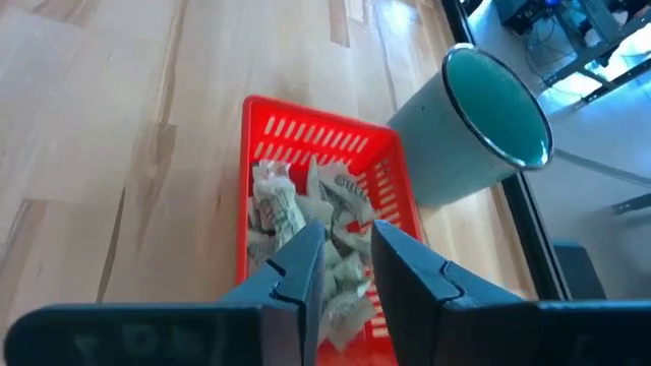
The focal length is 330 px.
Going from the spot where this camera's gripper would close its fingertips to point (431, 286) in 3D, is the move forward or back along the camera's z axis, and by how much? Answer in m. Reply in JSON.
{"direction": "back", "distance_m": 0.042}

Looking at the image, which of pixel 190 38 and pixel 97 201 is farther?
pixel 190 38

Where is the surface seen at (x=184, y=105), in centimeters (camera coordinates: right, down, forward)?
(-10.0, -5.5, 23.6)

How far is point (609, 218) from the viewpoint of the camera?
88.94 inches

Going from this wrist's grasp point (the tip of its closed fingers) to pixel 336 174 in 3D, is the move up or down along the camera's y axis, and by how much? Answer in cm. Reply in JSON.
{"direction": "up", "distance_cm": 2.4}

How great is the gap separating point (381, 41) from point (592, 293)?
2.062m

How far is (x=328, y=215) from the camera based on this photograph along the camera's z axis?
0.652ft

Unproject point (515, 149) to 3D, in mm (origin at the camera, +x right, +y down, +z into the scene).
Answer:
(155, -25, 266)

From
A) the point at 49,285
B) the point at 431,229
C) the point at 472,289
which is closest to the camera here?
the point at 472,289

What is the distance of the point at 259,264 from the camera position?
17.8 cm

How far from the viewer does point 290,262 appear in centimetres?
7.5

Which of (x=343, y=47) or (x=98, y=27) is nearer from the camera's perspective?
(x=98, y=27)

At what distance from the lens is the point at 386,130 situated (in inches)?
9.17

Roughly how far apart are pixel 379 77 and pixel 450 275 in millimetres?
313

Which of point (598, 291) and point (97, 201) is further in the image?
point (598, 291)

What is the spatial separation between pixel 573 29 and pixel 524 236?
3.664 metres

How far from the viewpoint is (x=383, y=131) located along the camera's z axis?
0.763 feet

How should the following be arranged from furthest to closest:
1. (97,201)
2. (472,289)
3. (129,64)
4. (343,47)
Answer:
(343,47)
(129,64)
(97,201)
(472,289)

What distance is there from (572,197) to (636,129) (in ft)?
6.119

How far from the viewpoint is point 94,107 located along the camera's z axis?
0.207 metres

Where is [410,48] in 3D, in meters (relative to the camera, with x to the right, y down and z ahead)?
(0.107, -0.165, 0.408)

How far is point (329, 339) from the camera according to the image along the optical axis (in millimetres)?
189

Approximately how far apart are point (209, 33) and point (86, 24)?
85 mm

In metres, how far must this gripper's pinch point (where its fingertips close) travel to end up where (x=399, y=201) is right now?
0.119

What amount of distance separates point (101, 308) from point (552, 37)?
3.988 m

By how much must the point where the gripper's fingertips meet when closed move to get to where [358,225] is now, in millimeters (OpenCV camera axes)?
(14, 12, 126)

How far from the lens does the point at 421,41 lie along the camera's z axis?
0.429m
